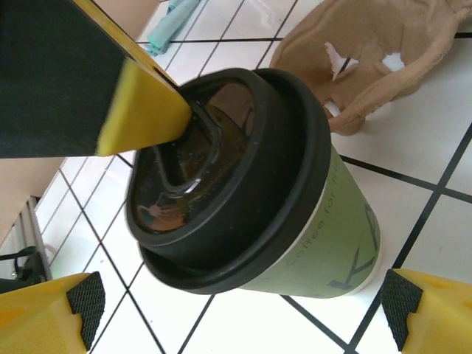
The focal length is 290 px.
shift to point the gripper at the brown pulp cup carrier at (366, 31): 0.093 m right; 0.076 m up
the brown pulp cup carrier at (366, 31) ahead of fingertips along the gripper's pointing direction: 0.170 m
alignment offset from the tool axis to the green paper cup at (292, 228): 0.014 m right; 0.024 m up
